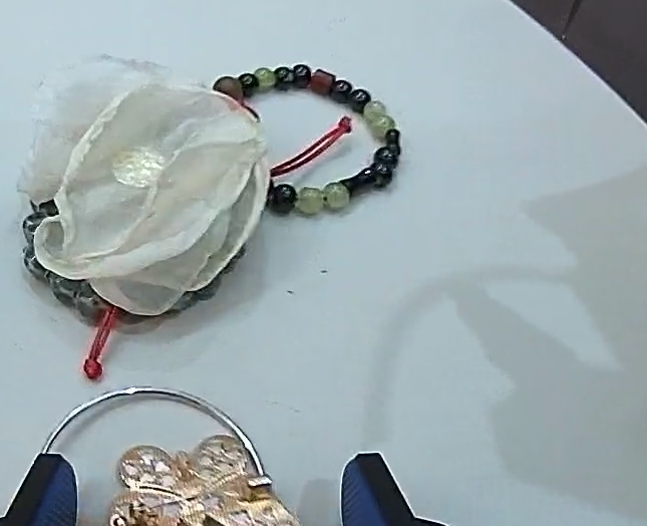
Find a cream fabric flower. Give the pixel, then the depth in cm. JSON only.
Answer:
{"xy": [150, 182], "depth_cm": 14.8}

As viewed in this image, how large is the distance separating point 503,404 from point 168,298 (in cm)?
8.9

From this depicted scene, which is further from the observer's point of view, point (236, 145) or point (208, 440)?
point (236, 145)

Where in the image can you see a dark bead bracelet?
[65,282]

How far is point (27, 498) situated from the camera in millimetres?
91

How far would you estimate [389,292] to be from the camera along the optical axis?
0.166 metres

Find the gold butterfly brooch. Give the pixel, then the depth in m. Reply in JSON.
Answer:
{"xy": [196, 508], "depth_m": 0.119}

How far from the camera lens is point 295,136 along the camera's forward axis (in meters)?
0.195

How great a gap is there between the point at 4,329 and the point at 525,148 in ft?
0.599

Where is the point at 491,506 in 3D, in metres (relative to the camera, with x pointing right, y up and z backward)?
(0.041, -0.056, -0.135)

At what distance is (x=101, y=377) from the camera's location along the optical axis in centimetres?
13.3

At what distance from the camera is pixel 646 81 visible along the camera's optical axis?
56.2 cm

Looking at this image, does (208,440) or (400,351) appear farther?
(400,351)

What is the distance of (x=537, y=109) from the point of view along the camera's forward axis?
9.21 inches

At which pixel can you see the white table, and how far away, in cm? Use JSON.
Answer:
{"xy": [552, 312], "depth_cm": 17.4}

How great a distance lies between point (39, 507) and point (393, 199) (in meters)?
0.134

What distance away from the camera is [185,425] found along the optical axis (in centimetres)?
13.1

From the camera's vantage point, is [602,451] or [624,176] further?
[624,176]

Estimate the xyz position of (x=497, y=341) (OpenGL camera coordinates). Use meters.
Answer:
(0.048, -0.021, -0.164)

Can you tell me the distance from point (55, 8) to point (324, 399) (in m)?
0.185

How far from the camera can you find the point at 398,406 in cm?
14.6

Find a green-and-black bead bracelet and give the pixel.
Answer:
[341,142]
